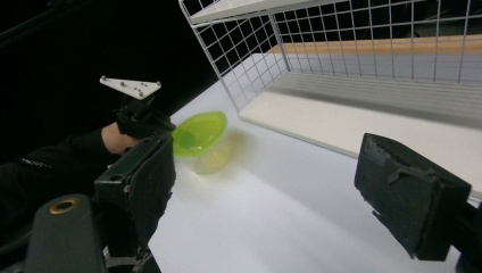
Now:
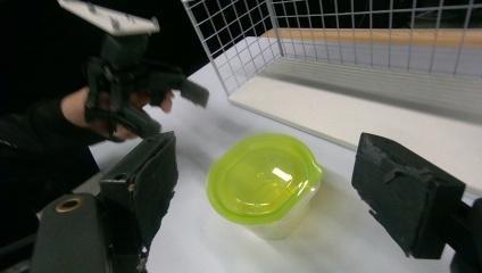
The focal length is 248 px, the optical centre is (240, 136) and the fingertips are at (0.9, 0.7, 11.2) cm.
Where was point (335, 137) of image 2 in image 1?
[344, 148]
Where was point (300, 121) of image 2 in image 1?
[309, 133]
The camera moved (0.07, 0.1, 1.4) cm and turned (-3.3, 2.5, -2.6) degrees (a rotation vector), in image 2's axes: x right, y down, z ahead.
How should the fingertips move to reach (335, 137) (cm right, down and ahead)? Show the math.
In image 1: (344, 148)
Lens distortion: small
With the camera's turn undone = (344, 148) rotated by (3.3, -2.5, 2.6) degrees = (331, 138)
Parallax in x = 331 − 335 = -4 px, too small to triangulate
Depth by eye ≈ 29.7 cm
Right of the camera = (x − centre x) × depth ÷ focal length = (335 − 240) × 29.7 ÷ 248 = 11.4 cm
Down from the camera = (y − centre y) × depth ÷ focal length = (137 − 136) × 29.7 ÷ 248 = 0.1 cm
From the fingertips = (right, down, depth) − fingertips = (11.4, 0.1, 29.7) − (0.9, 0.7, 11.2) = (10.5, -0.6, 18.5) cm
Is that point where the fingertips would close? no
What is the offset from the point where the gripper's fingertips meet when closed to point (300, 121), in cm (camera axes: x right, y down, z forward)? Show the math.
In image 1: (309, 133)
Lens distortion: small
With the camera's turn undone = (309, 133) rotated by (3.3, -2.5, 2.6) degrees = (298, 122)
Parallax in x = 298 − 300 = -2 px, too small to triangulate
Depth by eye ≈ 34.0 cm
Right of the camera = (x − centre x) × depth ÷ focal length = (300 − 240) × 34.0 ÷ 248 = 8.2 cm
Down from the camera = (y − centre y) × depth ÷ focal length = (121 − 136) × 34.0 ÷ 248 = -2.1 cm
From the fingertips = (right, down, depth) − fingertips = (8.2, -2.1, 34.0) − (0.9, 0.7, 11.2) = (7.3, -2.8, 22.8) cm
Is that point where the fingertips would close? no
